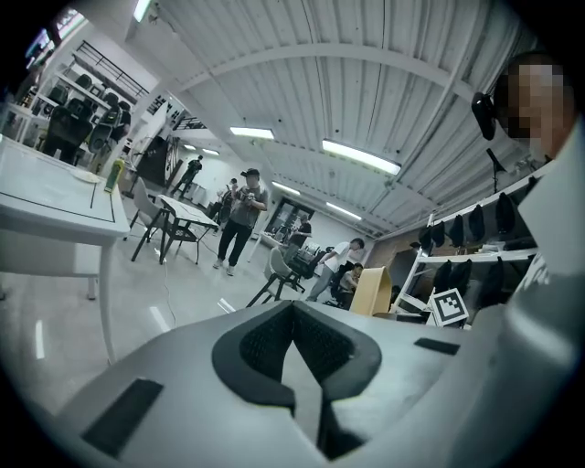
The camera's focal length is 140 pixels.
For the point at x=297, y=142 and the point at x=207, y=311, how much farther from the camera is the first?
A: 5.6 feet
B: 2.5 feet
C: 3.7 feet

A

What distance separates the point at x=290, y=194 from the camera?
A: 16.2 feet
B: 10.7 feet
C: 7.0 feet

A

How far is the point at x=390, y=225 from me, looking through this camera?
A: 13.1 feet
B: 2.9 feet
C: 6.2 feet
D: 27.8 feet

A

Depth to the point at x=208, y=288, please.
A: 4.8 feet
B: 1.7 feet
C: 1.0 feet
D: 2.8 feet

A

